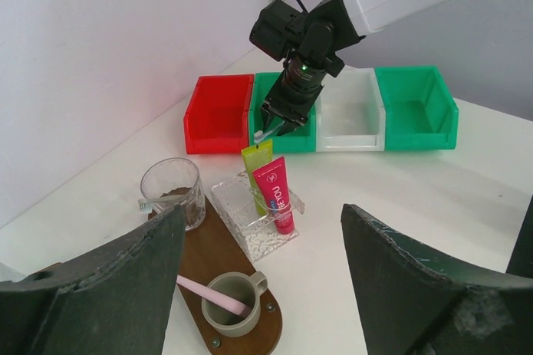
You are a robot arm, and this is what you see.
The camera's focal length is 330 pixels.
Distance the end effector must still advance to come level with the pink-red toothpaste seen at column 271, row 178 in centimeters? Roughly is fine. Say it as you would aloud.
Answer:
Eighteen centimetres.
What side-to-side motion aligns the claw with the wooden tray seen at column 214, row 257 in centimeters? Roughly is fine. Say it as you would aloud.
Answer:
Left seven centimetres.
What is the forward (approach-axis) distance from the jaw tips to the wooden tray seen at column 214, row 257 in centimeters? Roughly is fine. Say it as you would aloud.
Answer:
Thirteen centimetres.
